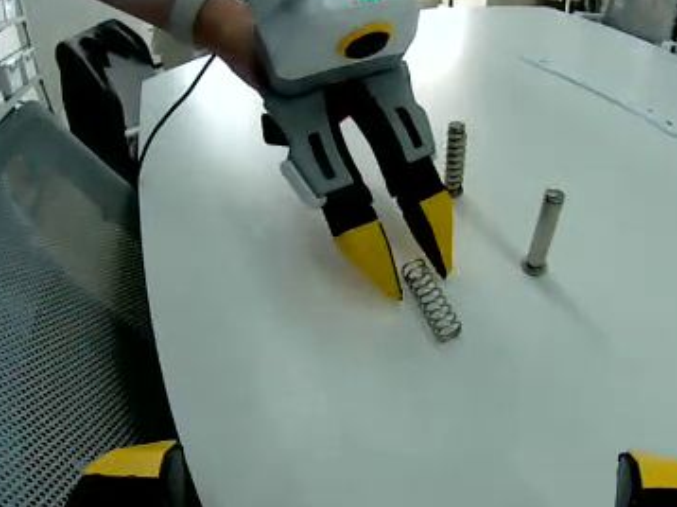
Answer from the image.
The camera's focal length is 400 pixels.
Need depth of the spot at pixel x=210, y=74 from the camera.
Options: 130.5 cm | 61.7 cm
61.7 cm
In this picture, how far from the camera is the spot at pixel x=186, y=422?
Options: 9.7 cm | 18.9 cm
18.9 cm
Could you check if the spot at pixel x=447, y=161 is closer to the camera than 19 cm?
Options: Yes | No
No
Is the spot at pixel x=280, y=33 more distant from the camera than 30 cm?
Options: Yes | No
No
